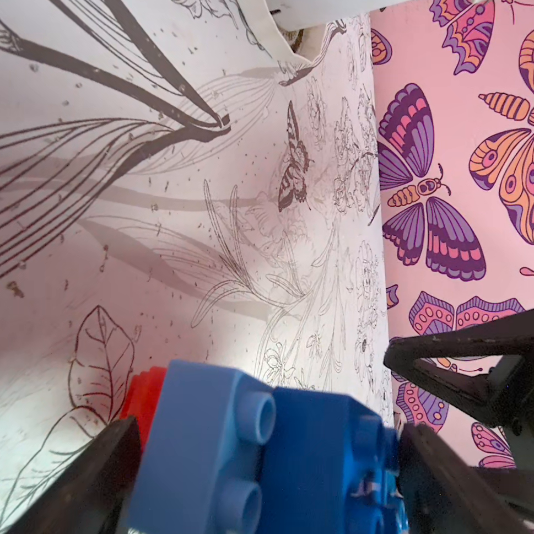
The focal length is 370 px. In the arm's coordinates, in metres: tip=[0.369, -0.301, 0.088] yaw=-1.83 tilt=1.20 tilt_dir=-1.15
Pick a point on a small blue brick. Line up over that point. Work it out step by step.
Small blue brick: at (198, 496)
Going straight down, the gripper lands at: (272, 444)
Error right in the image ~ -0.028 m
Error up in the image ~ 0.000 m
Image right, in the arm's axes = (cos(yaw), sin(yaw)) = (cos(-1.83), sin(-1.83)) = (-0.256, -0.967)
Image up, in the arm's axes = (-sin(yaw), cos(yaw)) = (0.967, -0.256)
Move = error right * image right + error up * image up = -0.028 * (-0.256, -0.967) + 0.000 * (0.967, -0.256) = (0.007, 0.027) m
New position = tip + move = (0.369, -0.301) + (0.007, 0.027) = (0.376, -0.274) m
Length of the move = sqrt(0.007**2 + 0.027**2) = 0.028 m
Lined up before moving (within 0.02 m)? 0.028 >= 0.02, so no
